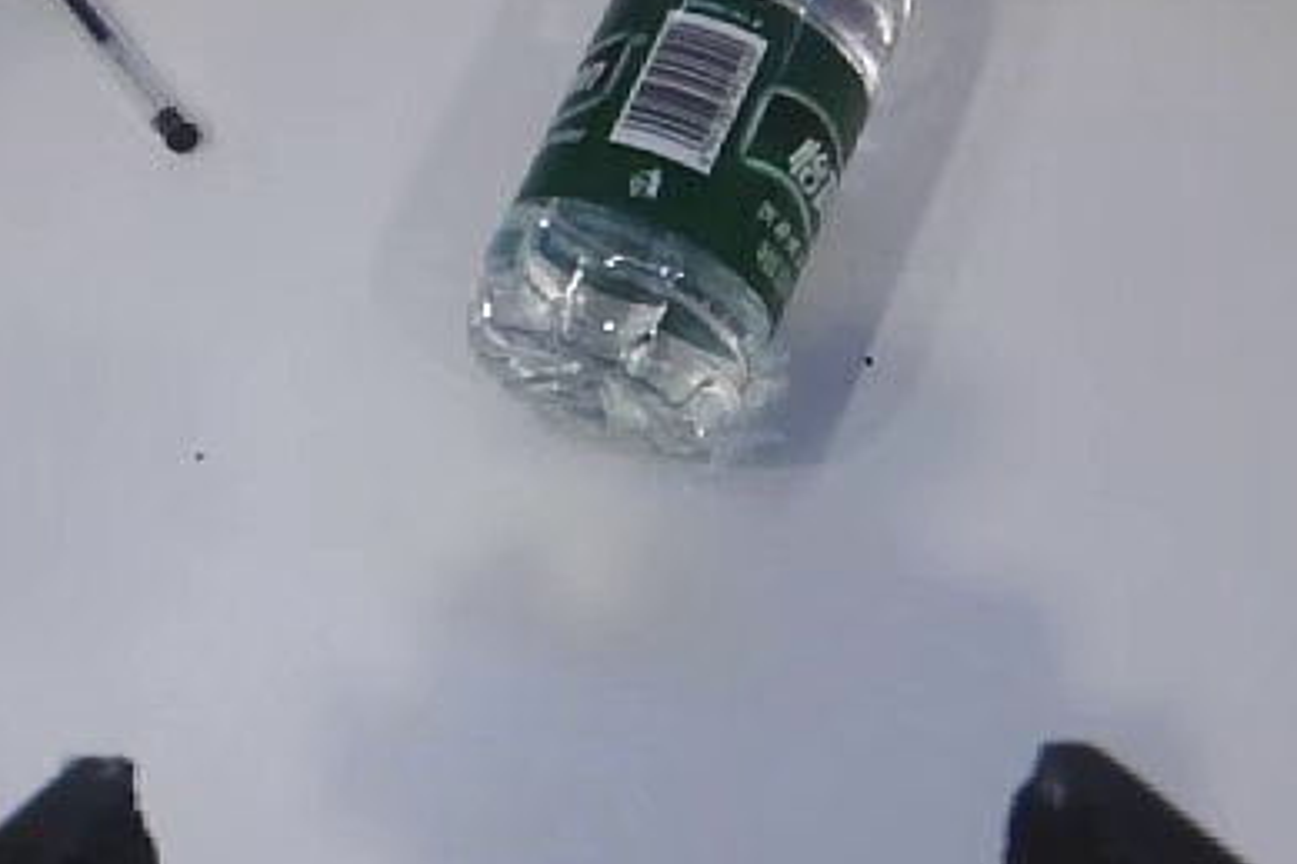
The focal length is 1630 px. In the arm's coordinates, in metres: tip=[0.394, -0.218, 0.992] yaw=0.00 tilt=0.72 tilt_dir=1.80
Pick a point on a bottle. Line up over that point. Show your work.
Bottle: pixel (648, 258)
Spot straight below the gripper: (765, 861)
Offset right in the image ≈ -0.014 m
Offset up in the image ≈ 0.111 m
Image right, in the arm's axes = (cos(yaw), sin(yaw)) = (cos(0.00), sin(0.00)) = (1.000, 0.000)
Image up, in the arm's axes = (-sin(yaw), cos(yaw)) = (0.000, 1.000)
Move = offset right * image right + offset up * image up = -0.014 * (1.000, 0.000) + 0.111 * (0.000, 1.000) = (-0.014, 0.111) m
New position = tip + move = (0.394, -0.218) + (-0.014, 0.111) = (0.380, -0.107) m
Distance to move = sqrt((-0.014)^2 + 0.111^2) = 0.112 m
Lined up already (within 0.02 m)? 0.112 >= 0.02, so no
